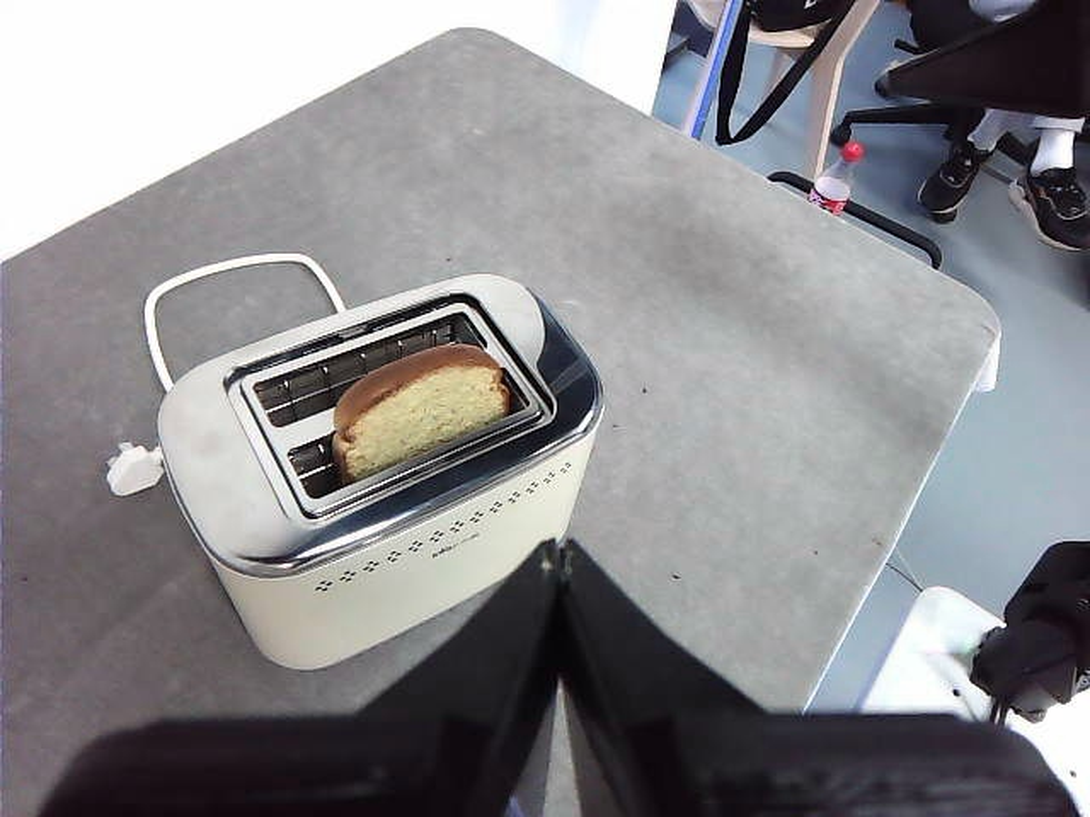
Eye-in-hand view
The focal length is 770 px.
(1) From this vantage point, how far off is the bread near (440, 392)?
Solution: 42.9 cm
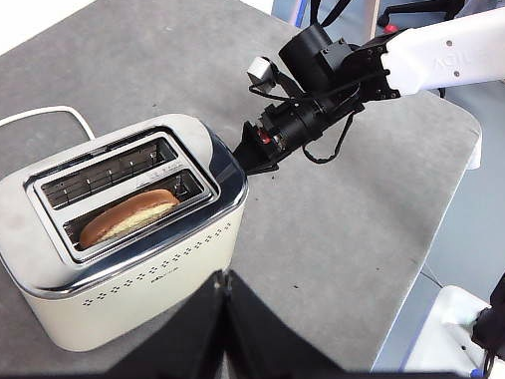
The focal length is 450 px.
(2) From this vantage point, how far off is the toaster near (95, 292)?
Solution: 40.7 cm
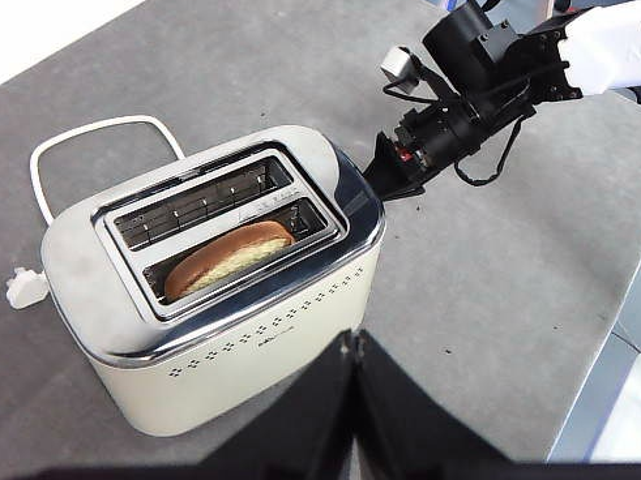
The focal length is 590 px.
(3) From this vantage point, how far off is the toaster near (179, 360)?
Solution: 40.4 cm
